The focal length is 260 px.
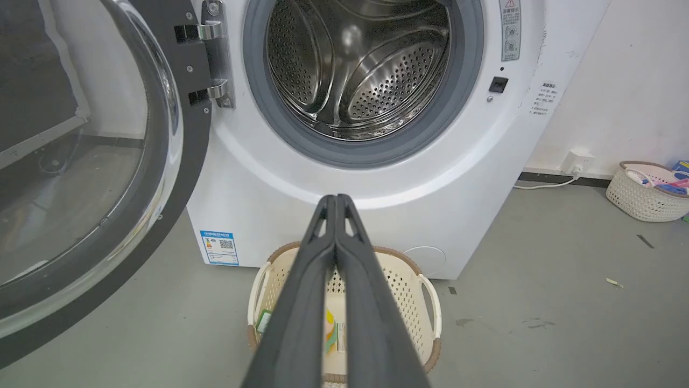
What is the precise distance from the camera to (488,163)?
0.436 m

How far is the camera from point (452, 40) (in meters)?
0.364

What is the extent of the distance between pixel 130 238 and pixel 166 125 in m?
0.117

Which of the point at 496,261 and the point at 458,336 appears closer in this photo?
the point at 458,336

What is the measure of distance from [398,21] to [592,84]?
777 mm

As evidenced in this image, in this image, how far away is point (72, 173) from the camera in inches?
10.22

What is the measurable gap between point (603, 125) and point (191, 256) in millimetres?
1467

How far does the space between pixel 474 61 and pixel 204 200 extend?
1.651 feet

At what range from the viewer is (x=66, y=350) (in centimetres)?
45.6

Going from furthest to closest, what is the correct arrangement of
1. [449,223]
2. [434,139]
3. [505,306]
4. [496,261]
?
[496,261]
[505,306]
[449,223]
[434,139]

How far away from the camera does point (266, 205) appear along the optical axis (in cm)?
49.4

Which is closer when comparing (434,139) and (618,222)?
(434,139)

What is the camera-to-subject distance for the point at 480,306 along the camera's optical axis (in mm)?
615

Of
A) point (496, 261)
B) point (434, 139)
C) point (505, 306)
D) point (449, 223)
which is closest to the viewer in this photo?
point (434, 139)

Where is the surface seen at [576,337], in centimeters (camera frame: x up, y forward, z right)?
(-33.9, 56.4, 53.7)

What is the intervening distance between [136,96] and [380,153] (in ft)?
1.103

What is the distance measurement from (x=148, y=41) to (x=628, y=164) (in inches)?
61.28

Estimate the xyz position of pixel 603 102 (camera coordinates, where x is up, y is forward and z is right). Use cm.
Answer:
(31.4, 89.4, 95.4)

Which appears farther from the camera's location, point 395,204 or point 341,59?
point 341,59

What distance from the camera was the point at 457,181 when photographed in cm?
45.8

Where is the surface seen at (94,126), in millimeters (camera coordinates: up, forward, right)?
(64, 260, -253)

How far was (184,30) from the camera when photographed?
0.297 m

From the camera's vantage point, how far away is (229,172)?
1.487 ft
